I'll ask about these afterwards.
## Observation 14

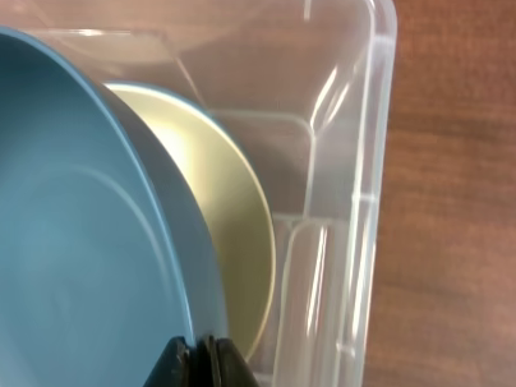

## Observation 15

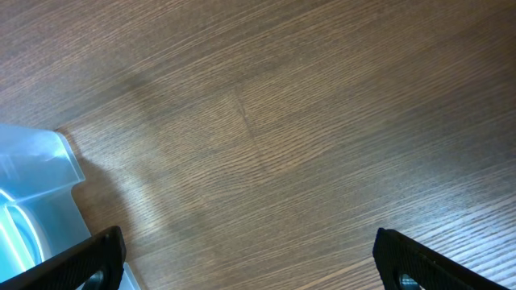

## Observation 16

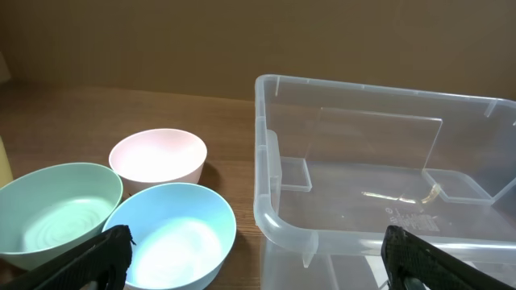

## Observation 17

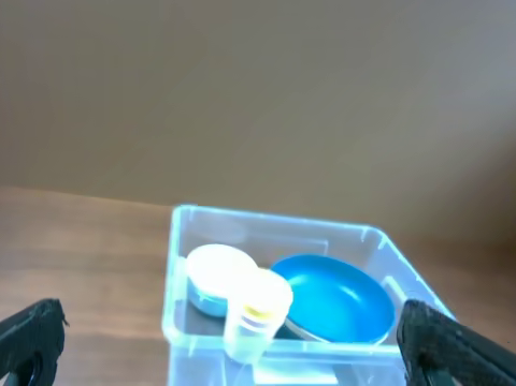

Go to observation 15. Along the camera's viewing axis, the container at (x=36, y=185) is 245 millimeters out.
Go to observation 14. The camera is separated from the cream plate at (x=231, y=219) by 245 millimeters.
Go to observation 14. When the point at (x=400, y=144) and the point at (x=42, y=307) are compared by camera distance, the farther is the point at (x=400, y=144).
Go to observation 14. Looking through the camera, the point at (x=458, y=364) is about 266 millimeters away.
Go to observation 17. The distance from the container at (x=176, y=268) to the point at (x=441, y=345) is 403 millimeters.
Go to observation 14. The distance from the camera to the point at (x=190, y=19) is 310 millimeters.
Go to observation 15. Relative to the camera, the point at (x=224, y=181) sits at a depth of 282 millimeters.
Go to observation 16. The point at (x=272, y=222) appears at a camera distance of 149 millimeters.
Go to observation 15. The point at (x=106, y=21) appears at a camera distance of 288 millimeters.
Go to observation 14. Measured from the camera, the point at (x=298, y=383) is 268 millimeters away.
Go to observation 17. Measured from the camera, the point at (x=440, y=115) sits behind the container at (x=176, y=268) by 360 millimeters.
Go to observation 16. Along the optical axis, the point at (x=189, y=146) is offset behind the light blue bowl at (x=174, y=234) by 90 millimeters.
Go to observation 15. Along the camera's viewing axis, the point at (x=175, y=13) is 283 millimeters out.
